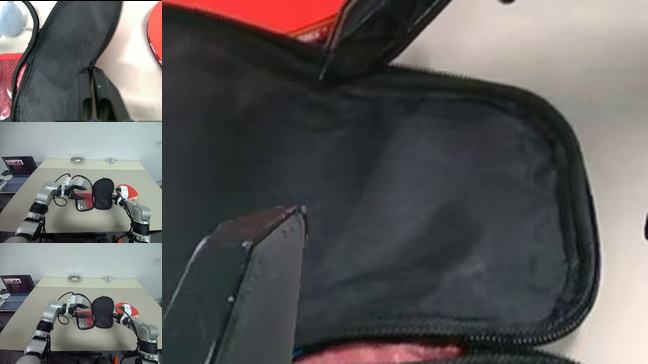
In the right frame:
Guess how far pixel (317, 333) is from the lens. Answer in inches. 8.4 in
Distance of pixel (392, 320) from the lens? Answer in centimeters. 21.9 cm
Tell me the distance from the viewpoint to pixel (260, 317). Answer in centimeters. 7.5 cm
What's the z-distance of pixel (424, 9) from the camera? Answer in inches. 10.8 in
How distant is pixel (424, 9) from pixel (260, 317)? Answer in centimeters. 21.7 cm
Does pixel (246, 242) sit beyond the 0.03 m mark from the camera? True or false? true
